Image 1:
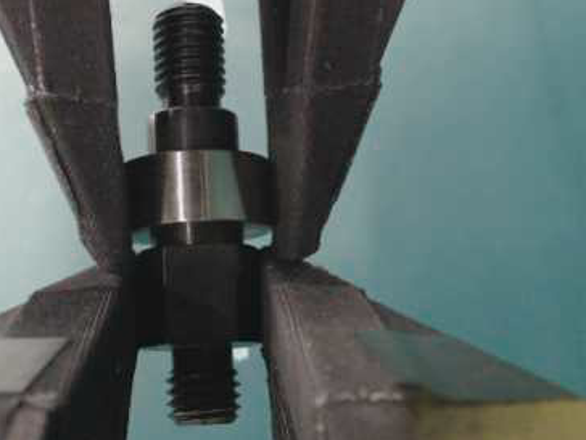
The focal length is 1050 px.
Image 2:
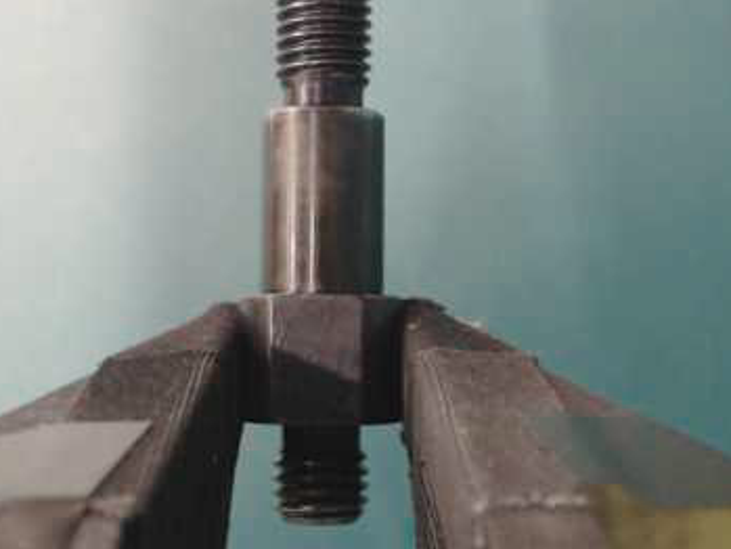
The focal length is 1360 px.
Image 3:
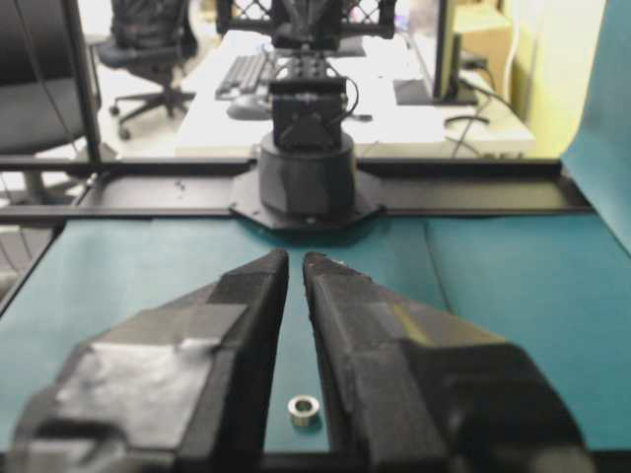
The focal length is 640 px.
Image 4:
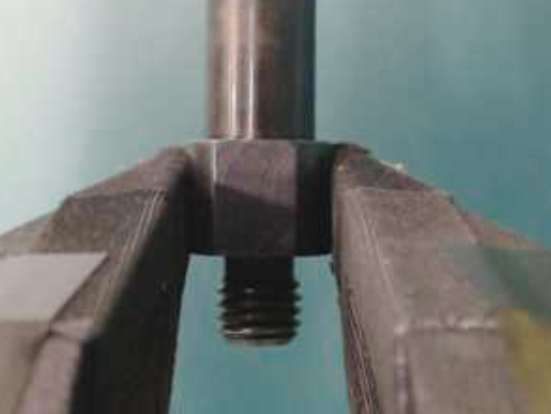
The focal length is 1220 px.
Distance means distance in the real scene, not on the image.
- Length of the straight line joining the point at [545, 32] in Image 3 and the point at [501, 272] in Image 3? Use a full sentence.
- A string stretched from the point at [545, 32] in Image 3 to the point at [501, 272] in Image 3 would measure 1.624 meters.
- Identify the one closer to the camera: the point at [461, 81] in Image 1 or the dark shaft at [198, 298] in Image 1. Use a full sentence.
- From the camera's viewpoint, the closer of the point at [461, 81] in Image 1 and the dark shaft at [198, 298] in Image 1 is the dark shaft at [198, 298] in Image 1.
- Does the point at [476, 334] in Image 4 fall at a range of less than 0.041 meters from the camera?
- no
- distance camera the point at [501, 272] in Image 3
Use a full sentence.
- The point at [501, 272] in Image 3 has a depth from the camera of 0.645 meters.
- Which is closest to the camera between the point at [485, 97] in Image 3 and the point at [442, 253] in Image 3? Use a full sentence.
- Between the point at [485, 97] in Image 3 and the point at [442, 253] in Image 3, the one closer to the camera is the point at [442, 253] in Image 3.
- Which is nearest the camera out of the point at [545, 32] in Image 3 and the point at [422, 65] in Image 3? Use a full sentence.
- Of the point at [422, 65] in Image 3 and the point at [545, 32] in Image 3, the one nearer the lens is the point at [422, 65] in Image 3.
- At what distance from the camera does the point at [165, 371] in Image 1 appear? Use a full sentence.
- In camera coordinates, the point at [165, 371] in Image 1 has a depth of 0.236 meters.
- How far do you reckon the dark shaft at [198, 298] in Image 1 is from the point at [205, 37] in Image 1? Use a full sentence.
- The straight-line distance between the dark shaft at [198, 298] in Image 1 and the point at [205, 37] in Image 1 is 0.039 meters.
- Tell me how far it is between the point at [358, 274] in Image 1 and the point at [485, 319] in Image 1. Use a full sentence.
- Between the point at [358, 274] in Image 1 and the point at [485, 319] in Image 1, the distance is 0.031 meters.
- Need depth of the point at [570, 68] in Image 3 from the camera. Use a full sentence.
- The point at [570, 68] in Image 3 has a depth from the camera of 1.887 meters.
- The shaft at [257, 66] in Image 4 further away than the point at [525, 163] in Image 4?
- no
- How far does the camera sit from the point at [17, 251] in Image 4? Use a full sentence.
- The distance between the camera and the point at [17, 251] in Image 4 comes out to 0.101 meters.
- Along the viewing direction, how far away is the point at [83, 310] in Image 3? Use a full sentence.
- Along the camera's viewing axis, the point at [83, 310] in Image 3 is 0.599 meters out.
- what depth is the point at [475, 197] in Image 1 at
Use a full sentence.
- In camera coordinates, the point at [475, 197] in Image 1 has a depth of 0.259 meters.
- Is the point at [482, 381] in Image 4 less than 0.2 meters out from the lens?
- yes
